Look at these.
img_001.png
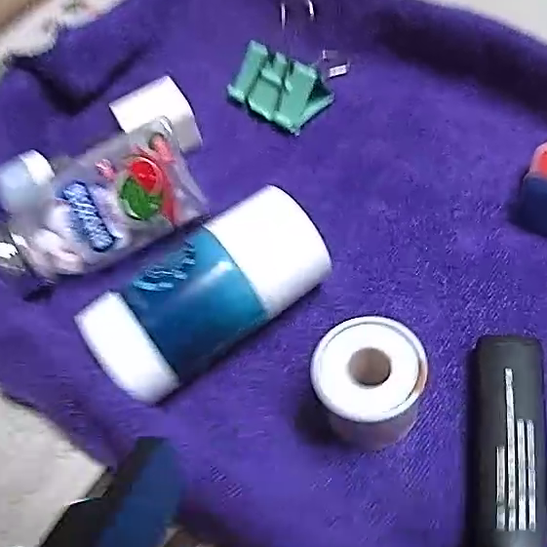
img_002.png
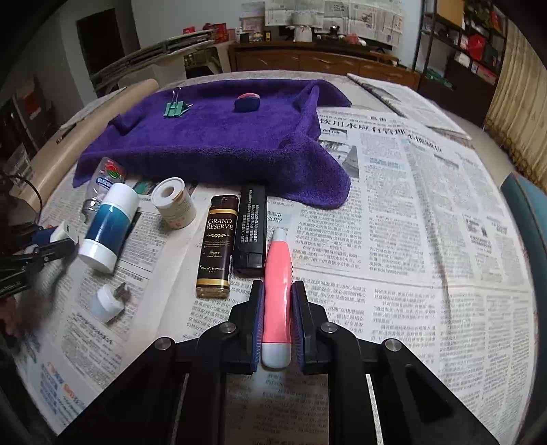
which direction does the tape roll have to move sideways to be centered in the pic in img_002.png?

right

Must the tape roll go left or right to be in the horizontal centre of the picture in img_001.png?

left

